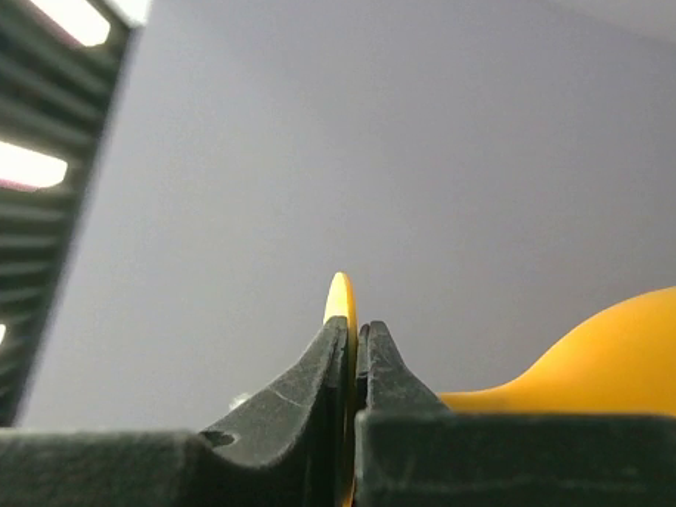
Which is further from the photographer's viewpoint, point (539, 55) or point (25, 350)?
point (25, 350)

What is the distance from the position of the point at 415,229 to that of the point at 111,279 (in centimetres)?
41.0

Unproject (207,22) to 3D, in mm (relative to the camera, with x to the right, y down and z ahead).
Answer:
(-167, -297, 761)

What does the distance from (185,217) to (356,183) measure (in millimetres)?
230

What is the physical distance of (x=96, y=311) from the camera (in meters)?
0.796

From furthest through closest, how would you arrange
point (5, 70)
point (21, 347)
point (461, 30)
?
point (21, 347), point (5, 70), point (461, 30)

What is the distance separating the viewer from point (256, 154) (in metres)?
0.774

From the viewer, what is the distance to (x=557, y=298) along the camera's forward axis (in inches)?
30.67

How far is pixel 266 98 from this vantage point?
767 millimetres

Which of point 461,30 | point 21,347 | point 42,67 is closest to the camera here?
point 461,30

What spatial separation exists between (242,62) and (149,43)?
121 millimetres

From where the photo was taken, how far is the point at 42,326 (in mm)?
3584

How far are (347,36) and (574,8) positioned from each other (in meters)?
0.306

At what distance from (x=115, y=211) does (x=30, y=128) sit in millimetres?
2378

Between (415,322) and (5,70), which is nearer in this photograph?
(415,322)

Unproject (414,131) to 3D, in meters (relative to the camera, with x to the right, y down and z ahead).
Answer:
(0.102, -0.161, 0.767)

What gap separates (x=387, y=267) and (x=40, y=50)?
2.540 metres

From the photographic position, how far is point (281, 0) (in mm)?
756

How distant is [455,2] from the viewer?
75.2 cm

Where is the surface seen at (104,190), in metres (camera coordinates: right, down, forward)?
(-0.305, -0.082, 0.783)

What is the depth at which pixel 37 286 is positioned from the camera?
340.2 cm

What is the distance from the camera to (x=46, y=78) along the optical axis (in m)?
2.794

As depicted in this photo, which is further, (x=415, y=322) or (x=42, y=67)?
(x=42, y=67)
